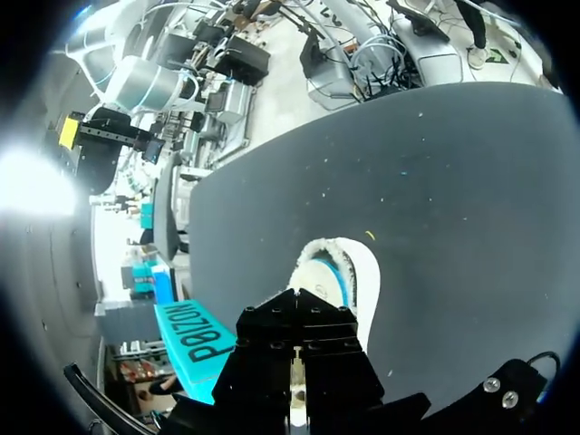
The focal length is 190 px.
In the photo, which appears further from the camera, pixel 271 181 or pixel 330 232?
pixel 271 181

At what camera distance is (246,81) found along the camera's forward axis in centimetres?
159.7

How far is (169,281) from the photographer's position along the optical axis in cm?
111.1

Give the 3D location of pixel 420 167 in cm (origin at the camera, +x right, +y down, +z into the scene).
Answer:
(11.7, -5.2, 14.7)

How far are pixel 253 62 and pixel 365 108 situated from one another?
2011 millimetres

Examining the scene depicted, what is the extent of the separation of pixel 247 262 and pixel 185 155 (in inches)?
121.19

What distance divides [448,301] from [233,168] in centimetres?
41.9

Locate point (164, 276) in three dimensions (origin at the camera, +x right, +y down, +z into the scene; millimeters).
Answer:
(-954, 398, 1125)

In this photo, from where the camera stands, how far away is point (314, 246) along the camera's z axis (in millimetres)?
172

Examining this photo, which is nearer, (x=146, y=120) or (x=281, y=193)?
(x=281, y=193)

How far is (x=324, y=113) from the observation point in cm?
107.2

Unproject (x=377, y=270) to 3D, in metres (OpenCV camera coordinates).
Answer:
(0.080, 0.046, 0.170)

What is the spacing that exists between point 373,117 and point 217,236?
15.30 inches

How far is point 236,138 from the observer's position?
1.69 metres

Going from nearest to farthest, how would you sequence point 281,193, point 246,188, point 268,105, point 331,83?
point 281,193
point 246,188
point 331,83
point 268,105

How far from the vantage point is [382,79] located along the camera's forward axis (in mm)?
674

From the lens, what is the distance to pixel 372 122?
7.02 inches

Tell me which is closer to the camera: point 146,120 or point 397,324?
point 397,324

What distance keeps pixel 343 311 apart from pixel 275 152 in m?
0.26

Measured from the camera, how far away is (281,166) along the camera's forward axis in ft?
0.91

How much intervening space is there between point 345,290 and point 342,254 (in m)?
0.03

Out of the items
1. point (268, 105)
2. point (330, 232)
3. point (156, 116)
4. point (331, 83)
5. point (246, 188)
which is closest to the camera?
point (330, 232)

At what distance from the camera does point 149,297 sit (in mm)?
1278
